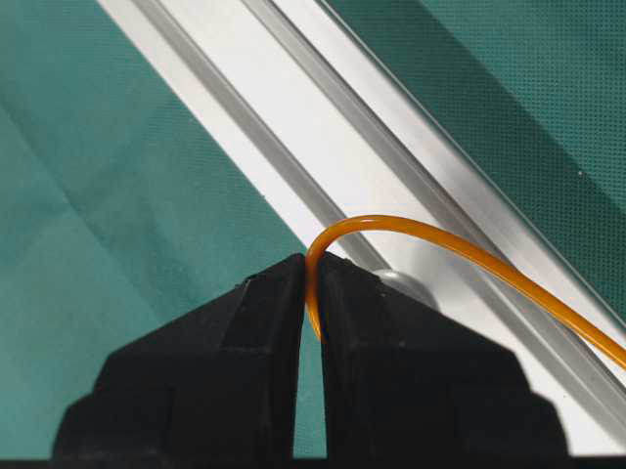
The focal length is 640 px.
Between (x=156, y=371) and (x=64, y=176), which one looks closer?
(x=156, y=371)

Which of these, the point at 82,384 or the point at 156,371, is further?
the point at 82,384

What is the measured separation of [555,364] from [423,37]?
0.118 meters

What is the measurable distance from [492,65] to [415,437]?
0.173m

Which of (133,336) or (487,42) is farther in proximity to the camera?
(133,336)

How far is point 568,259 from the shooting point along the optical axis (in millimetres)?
210

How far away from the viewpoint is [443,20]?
0.713ft

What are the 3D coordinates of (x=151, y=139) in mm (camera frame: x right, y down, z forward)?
(-67, -44, 269)

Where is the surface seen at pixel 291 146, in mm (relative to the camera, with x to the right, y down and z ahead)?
(-6, -34, 222)

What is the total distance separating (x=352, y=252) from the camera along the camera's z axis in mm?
214

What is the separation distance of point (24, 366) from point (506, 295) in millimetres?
237

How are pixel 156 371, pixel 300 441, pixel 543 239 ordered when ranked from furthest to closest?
pixel 300 441
pixel 543 239
pixel 156 371

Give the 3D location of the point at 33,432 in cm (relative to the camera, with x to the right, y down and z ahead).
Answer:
(-13.7, 9.4, 31.6)

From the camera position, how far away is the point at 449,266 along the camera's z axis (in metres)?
0.200

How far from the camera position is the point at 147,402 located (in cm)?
7.1

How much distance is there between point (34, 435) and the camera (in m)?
0.316

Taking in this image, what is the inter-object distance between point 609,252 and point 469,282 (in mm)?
49

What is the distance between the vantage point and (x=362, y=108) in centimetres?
21.5

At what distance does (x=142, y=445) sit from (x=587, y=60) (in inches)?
7.48

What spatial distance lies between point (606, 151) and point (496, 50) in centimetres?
4.9

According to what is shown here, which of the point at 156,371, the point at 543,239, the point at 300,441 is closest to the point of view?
the point at 156,371

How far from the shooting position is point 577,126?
20.5 cm

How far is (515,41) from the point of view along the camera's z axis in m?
0.209
